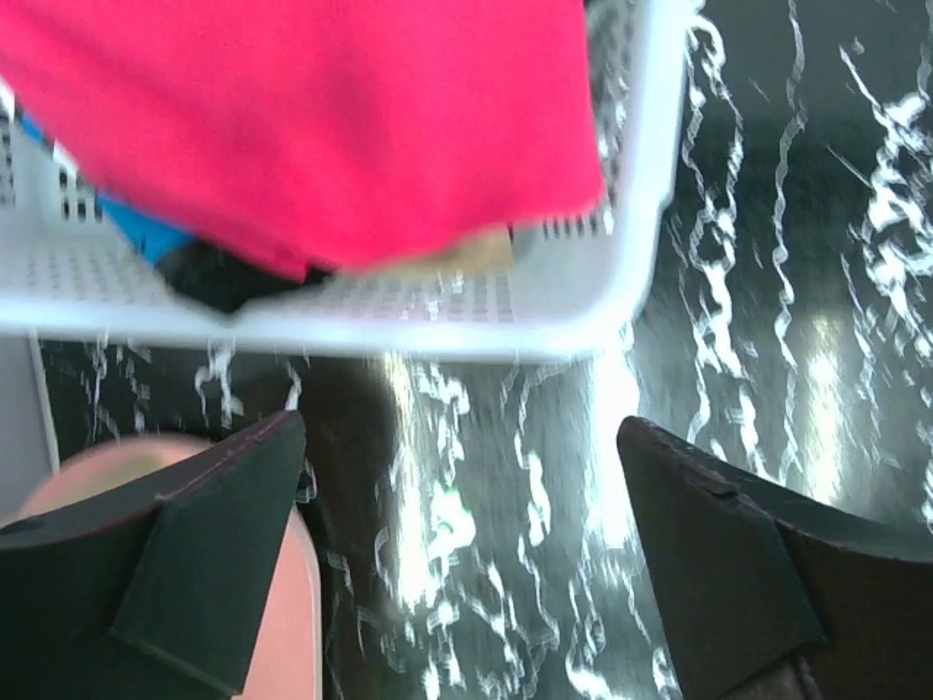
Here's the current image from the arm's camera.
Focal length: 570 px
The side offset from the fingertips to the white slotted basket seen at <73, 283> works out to 16.9 centimeters to the left.
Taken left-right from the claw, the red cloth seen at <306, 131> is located 5.6 centimeters to the left.
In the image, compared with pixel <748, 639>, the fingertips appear higher.
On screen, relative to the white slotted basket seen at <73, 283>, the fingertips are lower.
